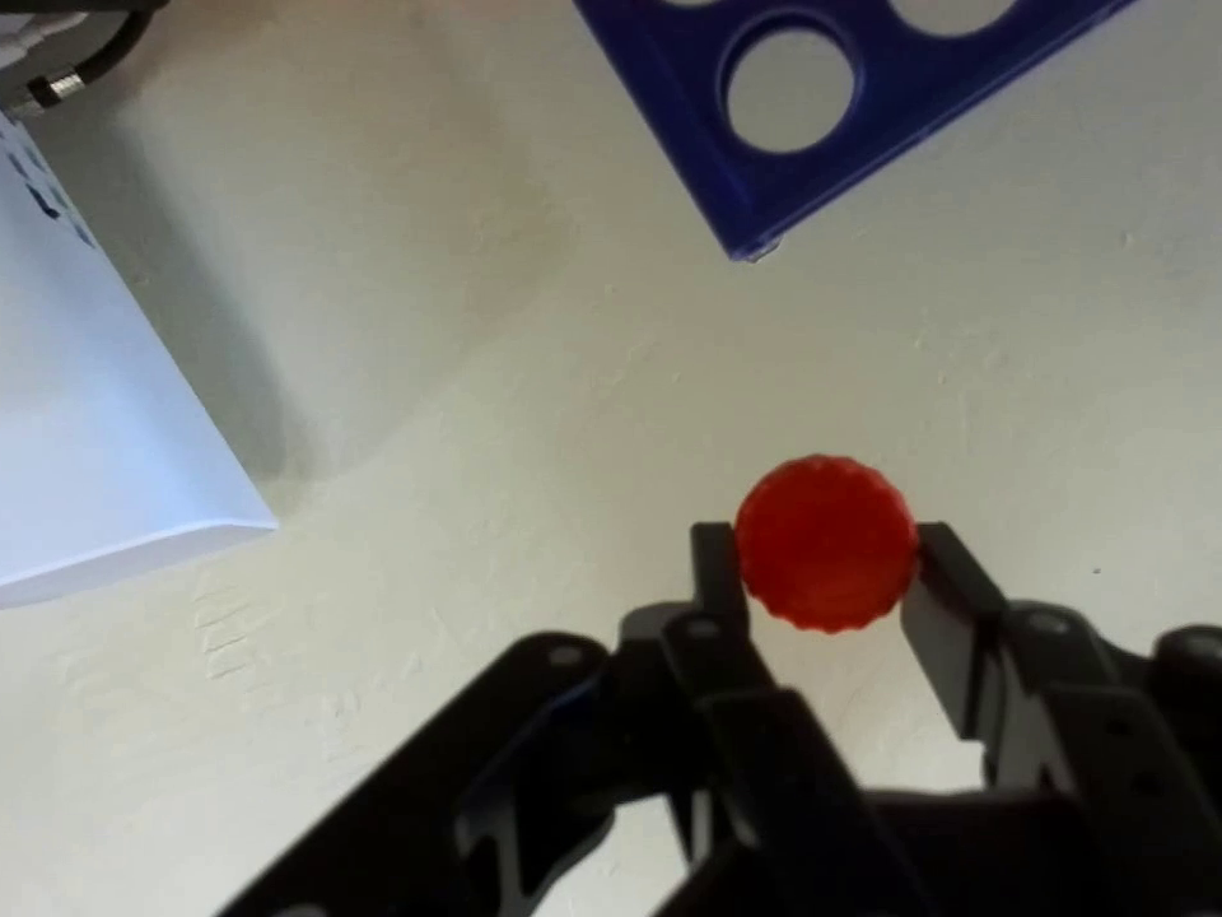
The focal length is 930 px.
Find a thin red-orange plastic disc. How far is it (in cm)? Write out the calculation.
Location: (825, 520)
Opposite edges: (740, 555), (915, 530)
Apparent size = sqrt((915 - 740)**2 + (555 - 530)**2) = 177 px
Actual size ~ 2.9 cm
Depth = focal length * actual size / apparent size = 930 * 2.9 / 177 = 15.2 cm
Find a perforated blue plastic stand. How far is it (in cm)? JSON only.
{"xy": [672, 46], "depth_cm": 17.7}
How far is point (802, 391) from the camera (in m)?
0.37
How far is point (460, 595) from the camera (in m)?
0.41
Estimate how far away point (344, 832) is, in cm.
8.9
